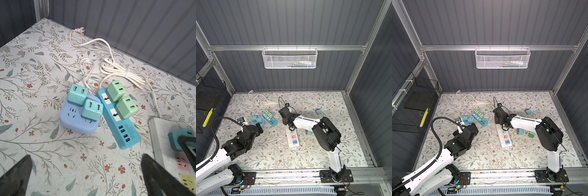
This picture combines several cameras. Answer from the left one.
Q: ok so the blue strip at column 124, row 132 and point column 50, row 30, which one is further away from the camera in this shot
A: Point column 50, row 30 sits farther back.
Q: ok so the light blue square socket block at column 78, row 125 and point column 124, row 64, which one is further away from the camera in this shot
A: Point column 124, row 64 sits farther back.
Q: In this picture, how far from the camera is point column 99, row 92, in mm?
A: Its depth is about 320 millimetres.
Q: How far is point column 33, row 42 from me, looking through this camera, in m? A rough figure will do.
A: Its depth is about 0.38 metres.
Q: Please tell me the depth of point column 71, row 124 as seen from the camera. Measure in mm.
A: 246 millimetres, roughly.
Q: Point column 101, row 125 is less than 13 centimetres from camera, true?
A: No.
